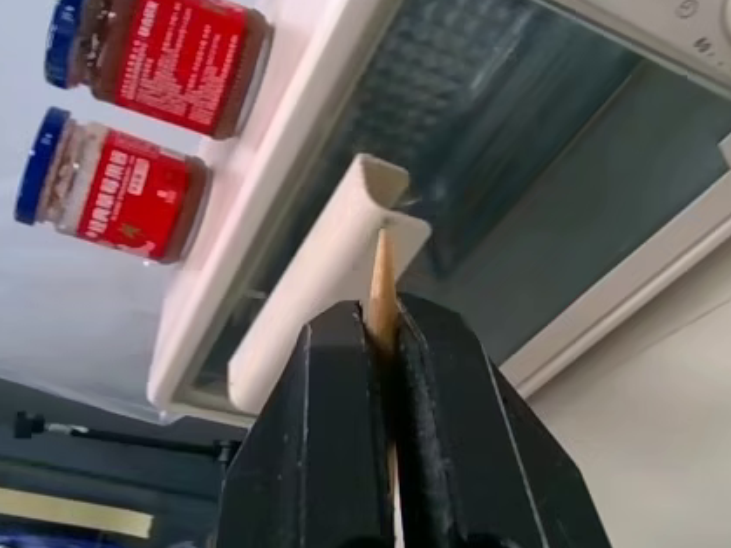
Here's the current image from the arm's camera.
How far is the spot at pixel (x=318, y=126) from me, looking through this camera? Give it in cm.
22.0 centimetres.
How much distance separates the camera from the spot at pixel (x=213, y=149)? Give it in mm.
359 millimetres.
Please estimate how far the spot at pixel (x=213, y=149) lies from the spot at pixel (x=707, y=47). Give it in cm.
24.1 centimetres.
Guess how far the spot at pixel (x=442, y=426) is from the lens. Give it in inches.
2.6 inches.
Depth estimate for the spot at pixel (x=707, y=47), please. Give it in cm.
19.2 centimetres.
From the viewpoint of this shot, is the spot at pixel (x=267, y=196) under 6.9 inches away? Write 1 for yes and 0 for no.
0
